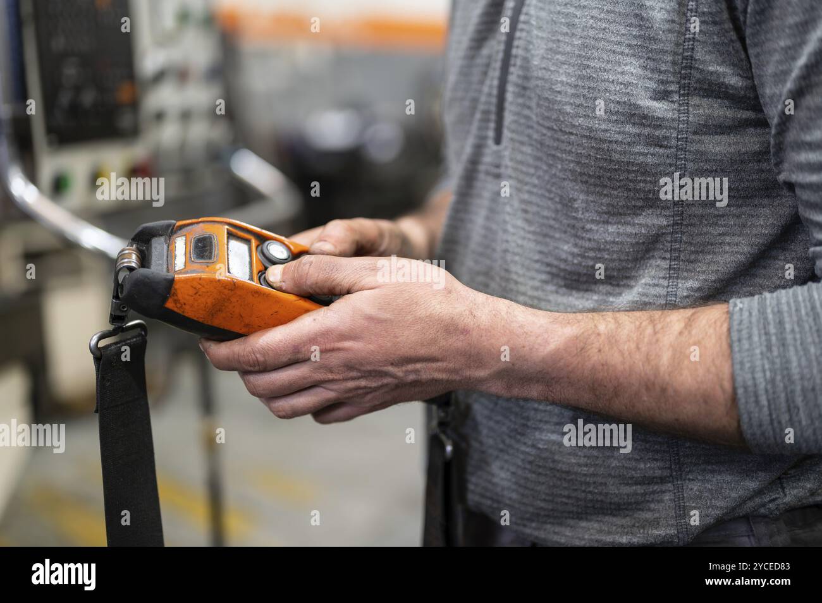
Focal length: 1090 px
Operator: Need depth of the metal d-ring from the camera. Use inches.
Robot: approximately 30.5 inches
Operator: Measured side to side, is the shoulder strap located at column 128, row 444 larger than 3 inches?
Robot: nope
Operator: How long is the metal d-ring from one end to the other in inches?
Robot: approximately 1.7 inches
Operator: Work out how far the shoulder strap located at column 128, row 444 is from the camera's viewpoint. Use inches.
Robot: approximately 32.0 inches
